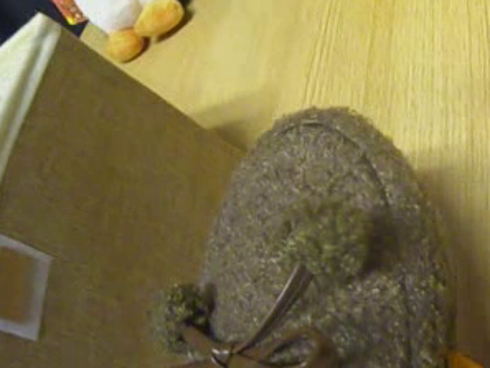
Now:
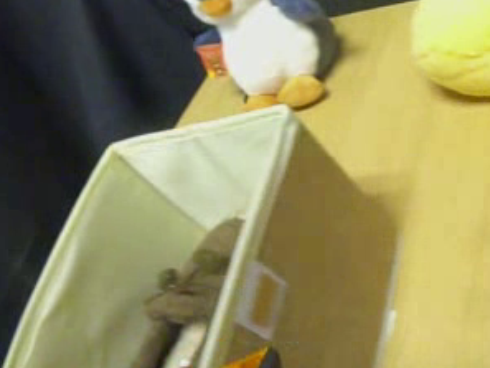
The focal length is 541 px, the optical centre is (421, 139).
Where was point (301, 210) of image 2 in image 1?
[67, 157]
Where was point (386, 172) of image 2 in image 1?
[248, 92]
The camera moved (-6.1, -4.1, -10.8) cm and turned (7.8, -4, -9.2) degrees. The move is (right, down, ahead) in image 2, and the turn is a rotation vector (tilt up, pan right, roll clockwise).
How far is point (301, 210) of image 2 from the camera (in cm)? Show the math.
Match in image 1: (67, 157)
Lens distortion: too large to triangulate
Estimated depth ≈ 31.2 cm
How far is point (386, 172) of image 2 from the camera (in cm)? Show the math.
Match in image 1: (248, 92)
Lens distortion: too large to triangulate
Estimated depth ≈ 49.8 cm
